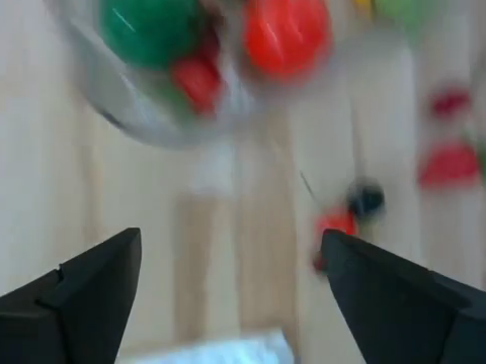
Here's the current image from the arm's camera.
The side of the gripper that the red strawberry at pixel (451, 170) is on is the right.
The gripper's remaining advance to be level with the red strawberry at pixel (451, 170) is 4in.
